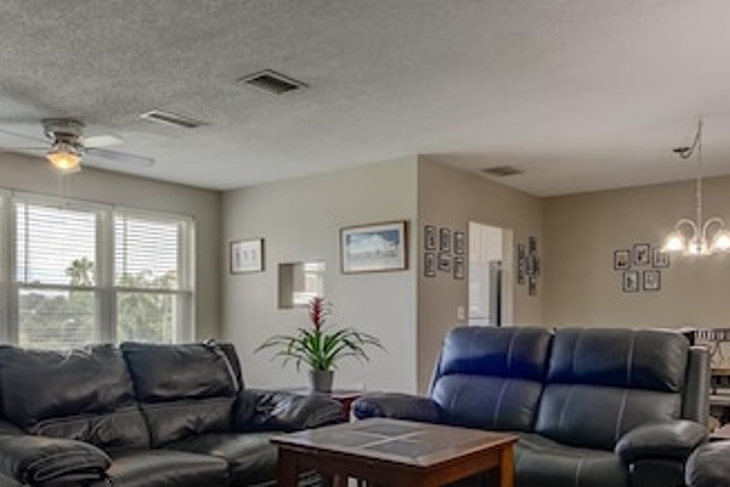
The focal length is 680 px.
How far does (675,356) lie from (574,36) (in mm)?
1628

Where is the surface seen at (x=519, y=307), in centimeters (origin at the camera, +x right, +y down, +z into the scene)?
(168, 72, 757)

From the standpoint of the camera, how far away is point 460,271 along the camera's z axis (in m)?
6.38

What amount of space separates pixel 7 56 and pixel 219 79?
1.11m

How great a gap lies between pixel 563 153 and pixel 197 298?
3.85 m

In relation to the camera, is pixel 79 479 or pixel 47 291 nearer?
pixel 79 479

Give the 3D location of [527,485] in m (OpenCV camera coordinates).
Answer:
(0.71, 1.06, 2.91)

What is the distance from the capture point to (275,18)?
10.5ft

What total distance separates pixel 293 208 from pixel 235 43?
3.35 m

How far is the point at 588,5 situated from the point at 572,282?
5.11 metres

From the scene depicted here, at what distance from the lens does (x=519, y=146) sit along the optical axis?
567 centimetres

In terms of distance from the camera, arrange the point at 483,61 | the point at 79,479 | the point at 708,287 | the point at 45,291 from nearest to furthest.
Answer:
the point at 79,479 < the point at 483,61 < the point at 45,291 < the point at 708,287

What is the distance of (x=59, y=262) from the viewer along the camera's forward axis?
19.4ft

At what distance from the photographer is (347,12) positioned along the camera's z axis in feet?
10.3

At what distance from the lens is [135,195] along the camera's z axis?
6568mm

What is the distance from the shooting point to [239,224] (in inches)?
284

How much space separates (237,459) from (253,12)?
6.63 ft

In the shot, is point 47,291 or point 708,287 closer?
point 47,291

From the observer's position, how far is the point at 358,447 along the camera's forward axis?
242cm

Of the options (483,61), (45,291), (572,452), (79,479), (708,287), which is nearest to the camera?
(79,479)

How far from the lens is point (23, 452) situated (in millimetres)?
2394

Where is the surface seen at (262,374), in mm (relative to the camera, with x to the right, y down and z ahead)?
(-1072, 1365, 6909)

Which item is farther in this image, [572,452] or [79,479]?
[572,452]
